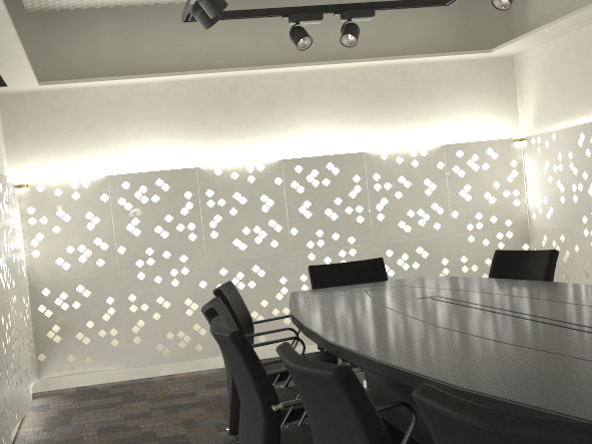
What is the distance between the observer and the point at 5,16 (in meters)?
3.85

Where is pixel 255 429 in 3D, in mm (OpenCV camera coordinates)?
(-111, 572, 2433)

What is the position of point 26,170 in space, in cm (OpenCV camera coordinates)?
(-181, -34, 593)

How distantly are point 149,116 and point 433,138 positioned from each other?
81.2 inches

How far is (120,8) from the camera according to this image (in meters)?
6.07

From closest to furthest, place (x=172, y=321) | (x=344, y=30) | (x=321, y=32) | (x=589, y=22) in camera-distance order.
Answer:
(x=344, y=30) → (x=589, y=22) → (x=172, y=321) → (x=321, y=32)

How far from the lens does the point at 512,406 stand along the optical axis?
1704 millimetres

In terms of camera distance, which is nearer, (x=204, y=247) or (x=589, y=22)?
(x=589, y=22)

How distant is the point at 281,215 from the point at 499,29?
217cm

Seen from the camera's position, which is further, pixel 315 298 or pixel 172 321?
pixel 172 321

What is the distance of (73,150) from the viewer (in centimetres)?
600

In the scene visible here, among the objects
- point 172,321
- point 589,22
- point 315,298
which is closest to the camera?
point 315,298

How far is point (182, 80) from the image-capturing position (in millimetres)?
6159

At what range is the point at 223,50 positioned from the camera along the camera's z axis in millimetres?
6225

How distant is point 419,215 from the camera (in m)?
6.37

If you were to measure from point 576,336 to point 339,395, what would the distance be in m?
0.91

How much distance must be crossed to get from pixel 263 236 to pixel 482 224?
1.60 metres

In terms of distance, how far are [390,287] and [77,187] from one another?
2631 millimetres

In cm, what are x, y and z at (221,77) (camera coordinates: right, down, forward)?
(-52, -100, 621)

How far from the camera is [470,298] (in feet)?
11.2

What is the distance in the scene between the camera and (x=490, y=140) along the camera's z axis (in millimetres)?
6473

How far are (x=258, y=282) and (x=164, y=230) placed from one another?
74 cm

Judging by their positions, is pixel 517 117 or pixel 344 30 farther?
pixel 517 117
